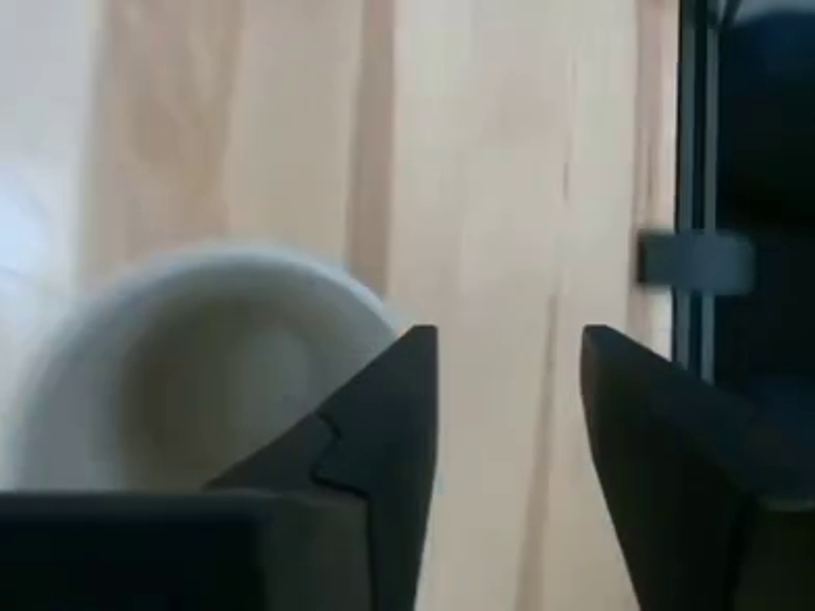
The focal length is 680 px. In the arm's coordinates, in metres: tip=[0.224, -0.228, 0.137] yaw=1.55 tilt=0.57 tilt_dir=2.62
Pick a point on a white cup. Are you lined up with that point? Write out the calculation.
White cup: pixel (206, 352)
Going straight down, the gripper lands at: (360, 350)
Offset right in the image: about -0.056 m
Offset up in the image: about 0.000 m
Image right, in the arm's axes = (cos(yaw), sin(yaw)) = (cos(1.55), sin(1.55)) = (0.021, 1.000)
Image up, in the arm's axes = (-sin(yaw), cos(yaw)) = (-1.000, 0.021)
Move = offset right * image right + offset up * image up = -0.056 * (0.021, 1.000) + 0.000 * (-1.000, 0.021) = (-0.001, -0.056) m
New position = tip + move = (0.224, -0.228) + (-0.001, -0.056) = (0.223, -0.284) m
Distance to move = sqrt((-0.001)^2 + (-0.056)^2) = 0.056 m
Lined up (within 0.02 m)? 0.056 >= 0.02, so no
